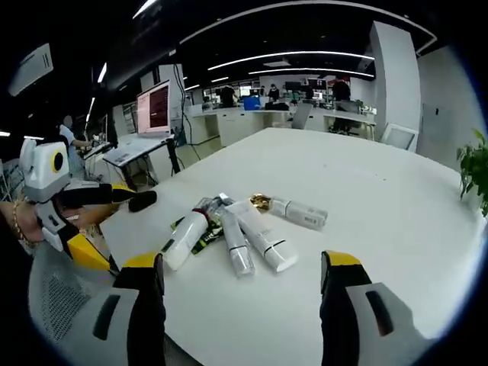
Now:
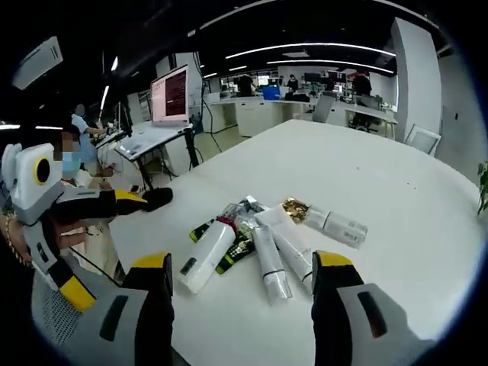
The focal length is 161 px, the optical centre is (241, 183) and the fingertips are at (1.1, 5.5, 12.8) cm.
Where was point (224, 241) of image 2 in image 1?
[197, 227]
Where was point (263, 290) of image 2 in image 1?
[230, 265]
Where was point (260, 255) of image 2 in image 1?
[226, 236]
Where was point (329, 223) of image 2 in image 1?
[289, 210]
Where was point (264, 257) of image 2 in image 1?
[229, 237]
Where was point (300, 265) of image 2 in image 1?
[261, 243]
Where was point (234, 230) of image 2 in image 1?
[206, 218]
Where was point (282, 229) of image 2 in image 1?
[247, 217]
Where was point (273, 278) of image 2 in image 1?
[235, 253]
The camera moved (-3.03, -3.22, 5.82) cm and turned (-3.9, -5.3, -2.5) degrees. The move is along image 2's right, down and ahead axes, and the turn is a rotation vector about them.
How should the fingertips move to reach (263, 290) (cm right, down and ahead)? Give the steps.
Match in image 1: (230, 265)
Lens distortion: too large to triangulate
Estimated depth ≈ 19.1 cm
Right of the camera ≈ 3.1 cm
Down from the camera ≈ 15.2 cm
Offset = (right, down, depth) - fingertips = (3.1, 15.2, 19.1) - (1.1, 5.5, 12.8) = (2.0, 9.7, 6.3) cm
Would closing now pinch that exact spot? no
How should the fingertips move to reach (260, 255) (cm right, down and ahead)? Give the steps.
Match in image 1: (226, 236)
Lens distortion: too large to triangulate
Estimated depth ≈ 21.1 cm
Right of the camera ≈ 2.6 cm
Down from the camera ≈ 10.3 cm
Offset = (right, down, depth) - fingertips = (2.6, 10.3, 21.1) - (1.1, 5.5, 12.8) = (1.5, 4.8, 8.3) cm
Would closing now pinch that exact spot? no
